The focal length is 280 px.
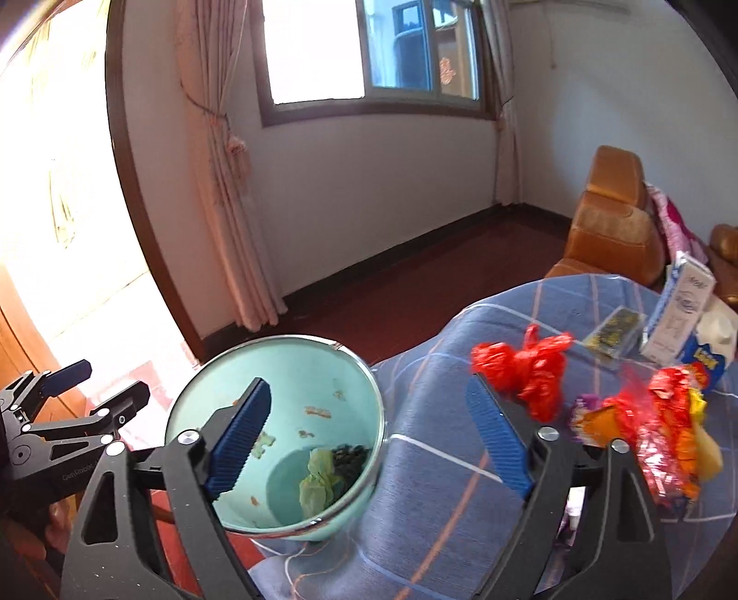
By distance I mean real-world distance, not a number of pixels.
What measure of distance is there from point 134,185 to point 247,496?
3.157 ft

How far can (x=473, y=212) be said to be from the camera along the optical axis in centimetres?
202.6

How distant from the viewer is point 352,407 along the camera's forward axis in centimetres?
32.5

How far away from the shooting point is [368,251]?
4.951 ft

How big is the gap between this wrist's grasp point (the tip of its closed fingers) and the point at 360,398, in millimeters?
177

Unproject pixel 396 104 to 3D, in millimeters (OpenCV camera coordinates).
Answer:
(160, -1012, 1191)

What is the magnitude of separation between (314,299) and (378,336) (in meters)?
0.395

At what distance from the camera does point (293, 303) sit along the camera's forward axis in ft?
4.292

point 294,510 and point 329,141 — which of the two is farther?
point 329,141

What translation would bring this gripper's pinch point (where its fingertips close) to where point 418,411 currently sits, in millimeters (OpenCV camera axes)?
(41, 49, 83)

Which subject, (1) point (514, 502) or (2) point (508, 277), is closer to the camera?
(1) point (514, 502)

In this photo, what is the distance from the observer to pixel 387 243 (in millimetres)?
1566

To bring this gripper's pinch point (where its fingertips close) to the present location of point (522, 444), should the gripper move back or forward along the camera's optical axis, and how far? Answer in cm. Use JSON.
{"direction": "back", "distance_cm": 6.8}

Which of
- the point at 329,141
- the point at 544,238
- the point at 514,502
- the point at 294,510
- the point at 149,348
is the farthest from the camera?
the point at 544,238

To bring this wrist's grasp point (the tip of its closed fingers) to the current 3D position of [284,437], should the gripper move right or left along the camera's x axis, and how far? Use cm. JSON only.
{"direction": "left", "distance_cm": 12.5}

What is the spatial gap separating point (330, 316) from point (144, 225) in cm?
89.8

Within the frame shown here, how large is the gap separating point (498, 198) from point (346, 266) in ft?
5.188

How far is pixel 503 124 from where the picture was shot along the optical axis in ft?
5.704

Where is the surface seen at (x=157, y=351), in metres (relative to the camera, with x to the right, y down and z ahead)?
(-1.060, 0.251, 1.162)

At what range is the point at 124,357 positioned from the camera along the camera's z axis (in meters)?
1.133

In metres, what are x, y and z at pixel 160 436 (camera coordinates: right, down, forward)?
(-0.786, 0.512, 0.793)

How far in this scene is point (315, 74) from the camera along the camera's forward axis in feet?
3.081

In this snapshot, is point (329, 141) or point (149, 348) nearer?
point (329, 141)

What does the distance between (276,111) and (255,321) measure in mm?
833

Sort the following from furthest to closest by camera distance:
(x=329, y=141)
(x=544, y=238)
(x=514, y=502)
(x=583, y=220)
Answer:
(x=544, y=238) > (x=329, y=141) > (x=583, y=220) > (x=514, y=502)

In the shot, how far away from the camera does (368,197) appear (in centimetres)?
135.1

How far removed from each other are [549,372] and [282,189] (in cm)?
111.4
